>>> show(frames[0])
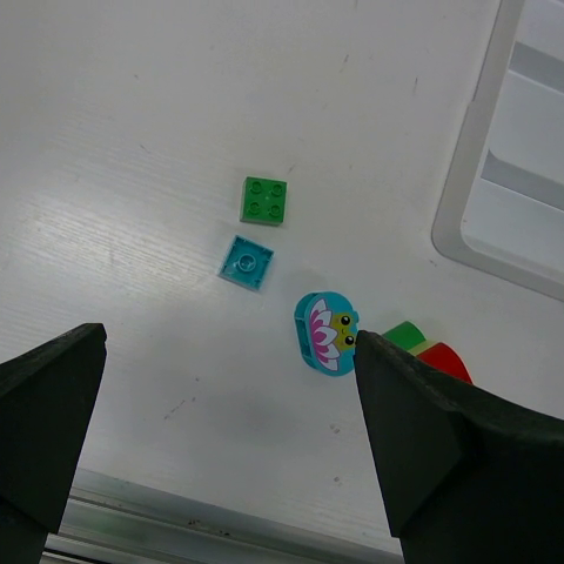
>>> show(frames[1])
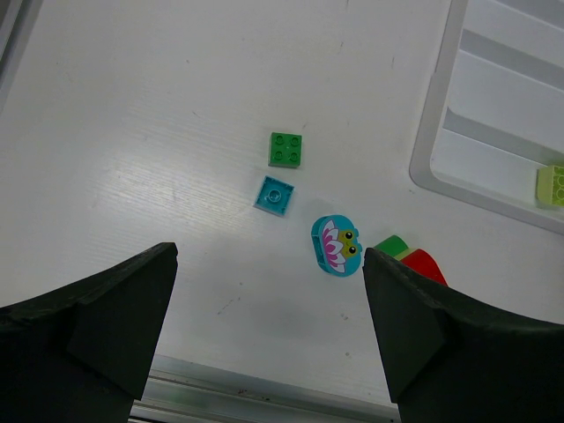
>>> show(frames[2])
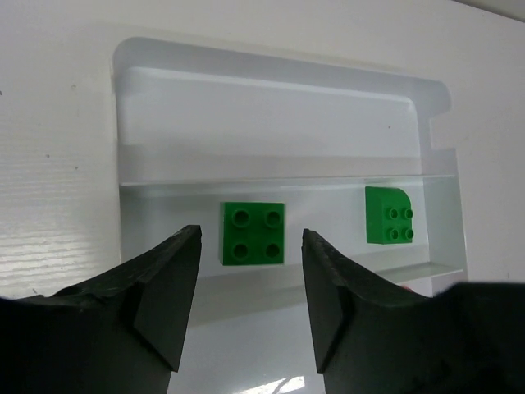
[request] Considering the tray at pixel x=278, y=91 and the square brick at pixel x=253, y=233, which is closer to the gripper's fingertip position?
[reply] the square brick
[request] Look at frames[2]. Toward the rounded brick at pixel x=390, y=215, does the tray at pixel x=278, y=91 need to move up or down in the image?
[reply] down
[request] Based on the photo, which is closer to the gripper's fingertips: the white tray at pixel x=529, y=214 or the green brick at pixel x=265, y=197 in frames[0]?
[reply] the green brick
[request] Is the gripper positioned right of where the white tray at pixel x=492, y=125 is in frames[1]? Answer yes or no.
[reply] no
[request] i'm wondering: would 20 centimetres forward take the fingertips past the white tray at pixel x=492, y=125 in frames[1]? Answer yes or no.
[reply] no
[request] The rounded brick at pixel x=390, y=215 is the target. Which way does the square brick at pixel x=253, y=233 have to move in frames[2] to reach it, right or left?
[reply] right
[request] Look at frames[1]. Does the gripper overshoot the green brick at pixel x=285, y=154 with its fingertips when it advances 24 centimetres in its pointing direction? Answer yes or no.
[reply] yes
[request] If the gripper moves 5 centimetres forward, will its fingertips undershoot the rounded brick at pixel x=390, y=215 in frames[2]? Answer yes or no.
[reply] yes
